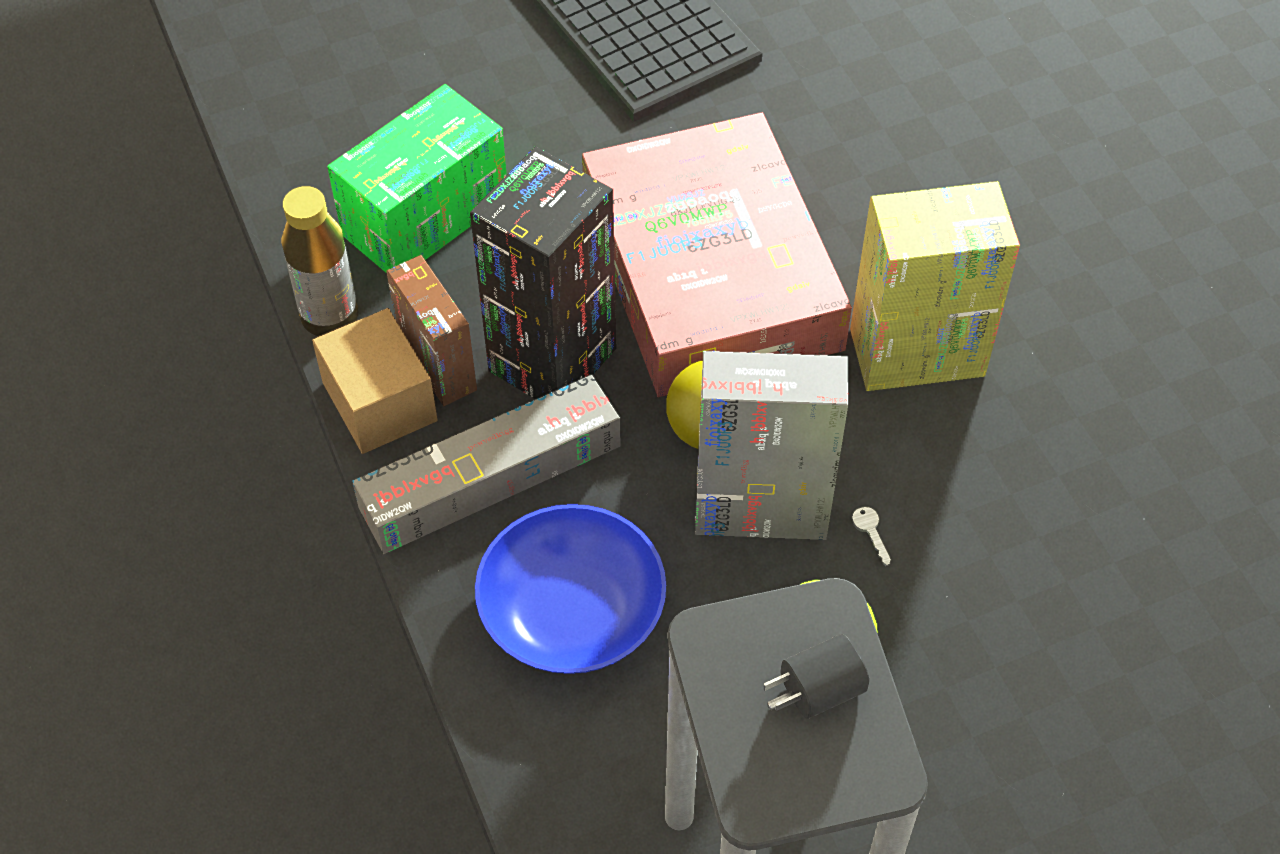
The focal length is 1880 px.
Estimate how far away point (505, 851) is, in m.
1.23
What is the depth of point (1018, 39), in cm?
163.1
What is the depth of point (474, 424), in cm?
140.9
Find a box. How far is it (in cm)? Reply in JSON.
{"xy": [417, 179], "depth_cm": 143.2}
